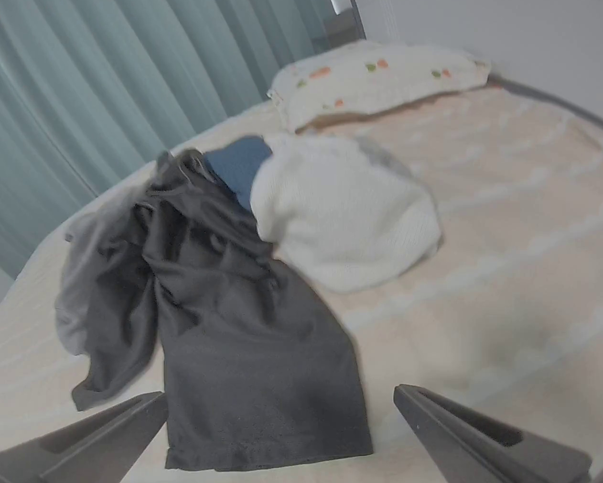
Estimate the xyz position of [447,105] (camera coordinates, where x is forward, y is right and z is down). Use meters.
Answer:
(0.393, 0.268, -0.249)

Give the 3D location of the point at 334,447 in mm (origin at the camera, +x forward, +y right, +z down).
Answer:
(109, 21, 112)

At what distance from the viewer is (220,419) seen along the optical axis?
0.127m

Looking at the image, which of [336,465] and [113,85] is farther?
[113,85]

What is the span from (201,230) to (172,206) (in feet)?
0.127

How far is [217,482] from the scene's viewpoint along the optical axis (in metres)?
0.106

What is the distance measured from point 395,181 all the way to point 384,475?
0.634 feet

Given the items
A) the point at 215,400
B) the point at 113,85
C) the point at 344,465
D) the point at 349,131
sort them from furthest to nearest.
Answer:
the point at 113,85 → the point at 349,131 → the point at 215,400 → the point at 344,465

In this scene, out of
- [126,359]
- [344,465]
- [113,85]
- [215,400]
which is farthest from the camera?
[113,85]

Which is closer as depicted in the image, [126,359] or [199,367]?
[199,367]

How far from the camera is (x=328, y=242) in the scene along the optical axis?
18.6 centimetres

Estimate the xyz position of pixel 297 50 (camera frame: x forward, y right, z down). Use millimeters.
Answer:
(1147, 1, -1008)

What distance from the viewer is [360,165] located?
19.2 cm

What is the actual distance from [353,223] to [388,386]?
111 millimetres

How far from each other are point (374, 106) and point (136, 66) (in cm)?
126.8

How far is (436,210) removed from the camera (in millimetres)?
223

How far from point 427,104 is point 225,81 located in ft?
3.592

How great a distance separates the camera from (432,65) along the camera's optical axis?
0.407 metres

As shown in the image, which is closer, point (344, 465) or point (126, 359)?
point (344, 465)

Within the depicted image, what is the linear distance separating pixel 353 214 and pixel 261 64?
4.276ft

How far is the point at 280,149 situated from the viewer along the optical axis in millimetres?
199

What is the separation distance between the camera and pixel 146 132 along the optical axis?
3.839ft

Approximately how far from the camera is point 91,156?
114.4cm
